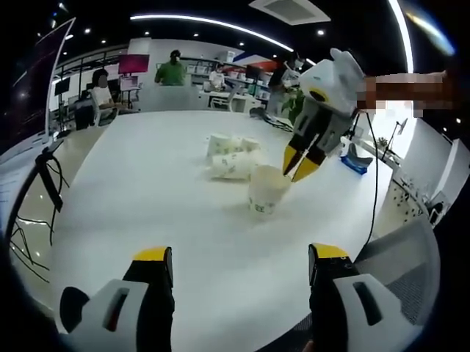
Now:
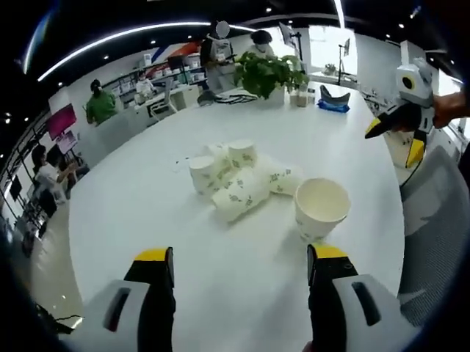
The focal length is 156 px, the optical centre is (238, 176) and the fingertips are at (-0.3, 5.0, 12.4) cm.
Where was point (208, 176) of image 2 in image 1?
[218, 145]
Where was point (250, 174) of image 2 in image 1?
[243, 155]
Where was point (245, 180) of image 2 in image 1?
[238, 156]
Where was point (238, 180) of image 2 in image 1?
[234, 154]
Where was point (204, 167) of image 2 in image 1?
[219, 138]
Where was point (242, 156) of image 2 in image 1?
[247, 147]
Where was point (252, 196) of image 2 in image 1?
[236, 168]
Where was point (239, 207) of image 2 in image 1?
[223, 168]
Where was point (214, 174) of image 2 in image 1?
[222, 146]
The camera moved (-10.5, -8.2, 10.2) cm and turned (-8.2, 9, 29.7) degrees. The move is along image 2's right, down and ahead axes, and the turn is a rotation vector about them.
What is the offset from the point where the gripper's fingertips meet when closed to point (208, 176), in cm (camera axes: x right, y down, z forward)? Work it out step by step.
In image 1: (218, 145)
Lens distortion: small
With the camera's turn undone = (218, 145) rotated by (8.2, -9, -29.7) degrees = (172, 142)
Disparity in x = 172 − 208 = -36 px
Pixels from centre = 172 − 238 = -66 px
Depth = (focal length × move right − pixels from centre × move ahead) / disparity = (156 × (-10.5) − (-66) × 10.2) / (-36) = (-1638 − (-673.2)) / (-36) = -964.8 / (-36) = 26.8 cm
Right of the camera ≈ -5.4 cm
Down from the camera ≈ -0.1 cm
From the fingertips = (right, down, depth) − fingertips = (-5.4, -0.1, 26.8) − (-0.3, 5.0, 12.4) = (-5.1, -5.1, 14.4) cm
Is that point where the fingertips would close? no
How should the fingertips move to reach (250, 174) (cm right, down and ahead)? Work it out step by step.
In image 1: (243, 155)
Lens distortion: small
With the camera's turn undone = (243, 155) rotated by (8.2, -9, -29.7) degrees = (202, 139)
Disparity in x = 202 − 250 = -48 px
Pixels from centre = 202 − 238 = -36 px
Depth = (focal length × move right − pixels from centre × move ahead) / disparity = (156 × (-10.5) − (-36) × 10.2) / (-48) = (-1638 − (-367.2)) / (-48) = -1270.8 / (-48) = 26.5 cm
Right of the camera = (x − centre x) × depth / focal length = (250 − 238) × 26.5 / 156 = 2.0 cm
Down from the camera = (y − centre y) × depth / focal length = (174 − 176) × 26.5 / 156 = -0.3 cm
From the fingertips = (right, down, depth) − fingertips = (2.0, -0.3, 26.5) − (-0.3, 5.0, 12.4) = (2.3, -5.3, 14.1) cm
Is that point where the fingertips would close? no
